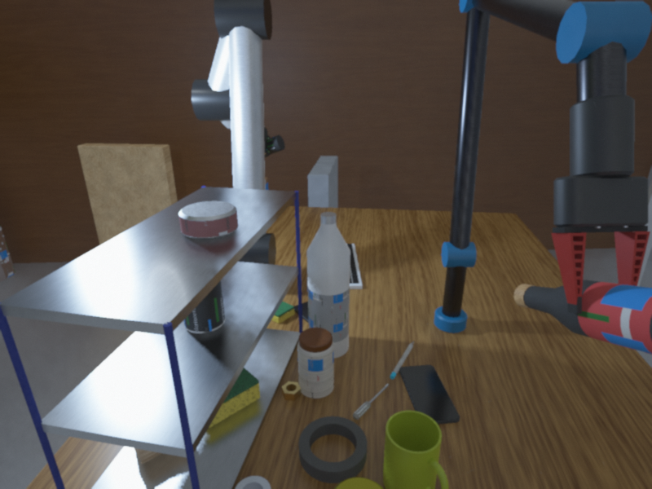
Could you check if the spot at (231,425) is closer to the camera than 1.8 m?
yes
what is distance of the pen located at (402,360) to the camera
Roughly 0.899 m.
For my depth test, please say which of the bottle located at (600,311) and the nut located at (291,391) is the farther object.
My answer is the nut.
The spot at (514,276) vs the phone located at (429,394): how much deeper into the scene is the first?
The spot at (514,276) sits 0.460 m further back.
camera to the spot at (11,397) distance pls
Roughly 2.124 m.
Straight-line distance, the phone located at (429,394) to the pen located at (402,360)?
Roughly 0.104 m in a straight line.
